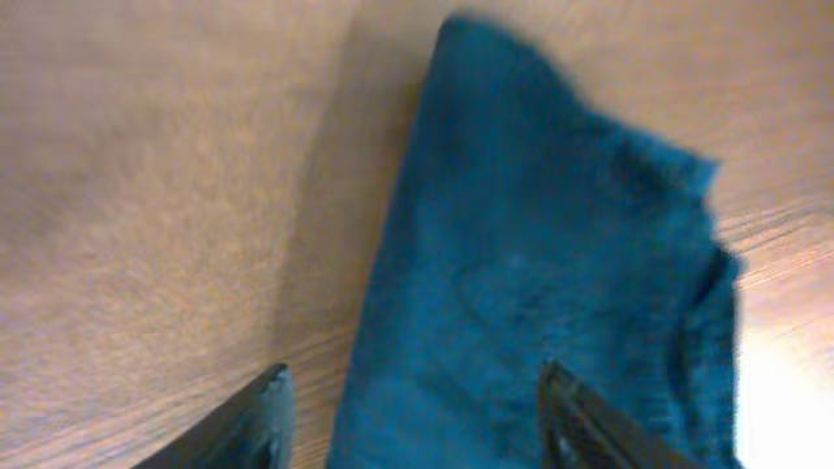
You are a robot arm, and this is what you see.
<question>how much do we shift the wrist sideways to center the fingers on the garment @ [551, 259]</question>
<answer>right 84 mm</answer>
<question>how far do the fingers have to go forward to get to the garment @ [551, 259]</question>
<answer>163 mm</answer>
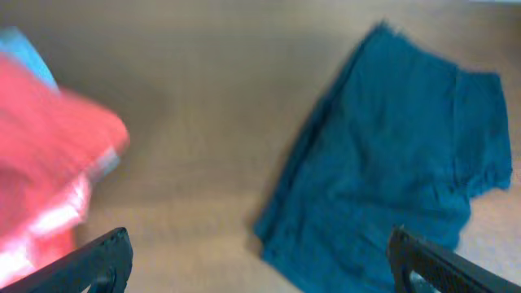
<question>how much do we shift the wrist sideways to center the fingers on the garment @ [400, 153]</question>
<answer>right 220 mm</answer>
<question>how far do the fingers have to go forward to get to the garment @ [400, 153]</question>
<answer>299 mm</answer>
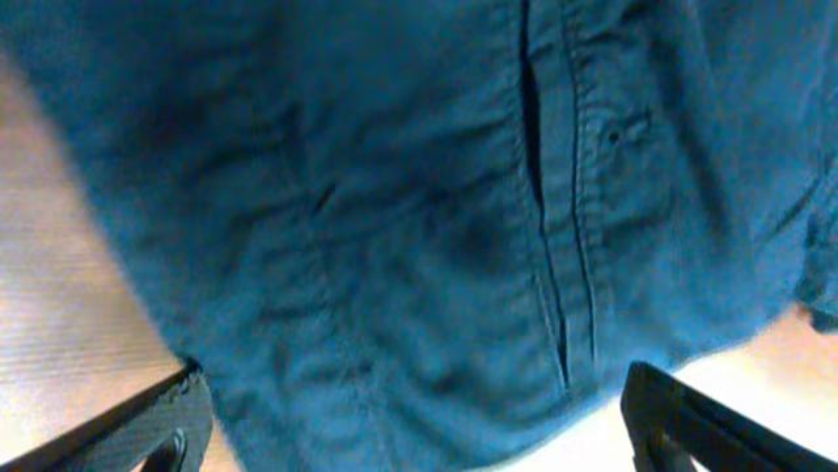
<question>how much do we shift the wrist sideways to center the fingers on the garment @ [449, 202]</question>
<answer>right 10 mm</answer>
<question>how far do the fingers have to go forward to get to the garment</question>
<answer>51 mm</answer>
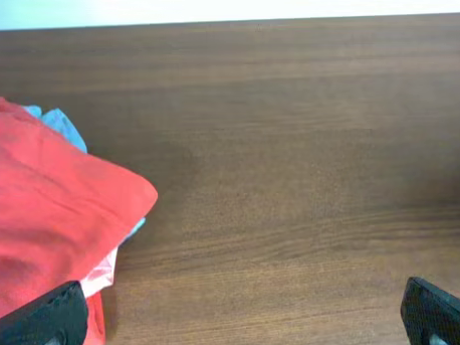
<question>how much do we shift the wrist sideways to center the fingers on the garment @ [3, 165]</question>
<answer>left 202 mm</answer>
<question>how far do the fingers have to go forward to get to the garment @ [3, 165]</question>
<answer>175 mm</answer>
